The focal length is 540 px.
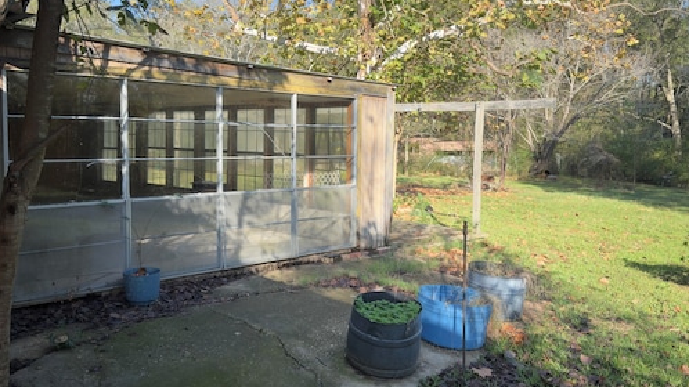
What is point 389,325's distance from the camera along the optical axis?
12.6 ft

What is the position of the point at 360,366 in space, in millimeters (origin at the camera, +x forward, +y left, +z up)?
(3986, -117, -1289)

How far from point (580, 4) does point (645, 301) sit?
9740 mm

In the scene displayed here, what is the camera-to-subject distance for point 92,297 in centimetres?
545

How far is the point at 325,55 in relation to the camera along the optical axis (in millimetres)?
13755

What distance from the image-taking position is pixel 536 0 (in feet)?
42.8

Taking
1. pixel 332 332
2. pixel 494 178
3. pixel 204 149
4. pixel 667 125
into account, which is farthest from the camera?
pixel 667 125

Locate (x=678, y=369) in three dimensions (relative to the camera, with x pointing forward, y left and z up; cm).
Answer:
(427, -264, -139)

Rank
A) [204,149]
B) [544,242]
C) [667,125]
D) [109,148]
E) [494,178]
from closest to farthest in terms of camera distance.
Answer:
[109,148] < [204,149] < [544,242] < [494,178] < [667,125]

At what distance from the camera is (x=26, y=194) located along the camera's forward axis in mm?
2087

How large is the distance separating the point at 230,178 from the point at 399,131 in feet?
32.9

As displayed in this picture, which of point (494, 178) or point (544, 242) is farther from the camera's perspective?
point (494, 178)

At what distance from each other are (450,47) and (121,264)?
32.9 feet

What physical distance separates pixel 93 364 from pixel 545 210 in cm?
1218

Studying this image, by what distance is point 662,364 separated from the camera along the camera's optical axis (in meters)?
4.37

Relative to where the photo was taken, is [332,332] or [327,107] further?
[327,107]

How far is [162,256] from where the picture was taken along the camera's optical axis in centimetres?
604

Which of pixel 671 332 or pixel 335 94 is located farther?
pixel 335 94

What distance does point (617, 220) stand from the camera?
12353 mm

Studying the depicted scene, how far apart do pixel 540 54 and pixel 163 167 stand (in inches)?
385

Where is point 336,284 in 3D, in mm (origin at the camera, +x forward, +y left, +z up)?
(6474, 93, -1093)

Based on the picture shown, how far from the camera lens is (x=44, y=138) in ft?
6.70

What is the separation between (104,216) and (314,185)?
3.02 metres
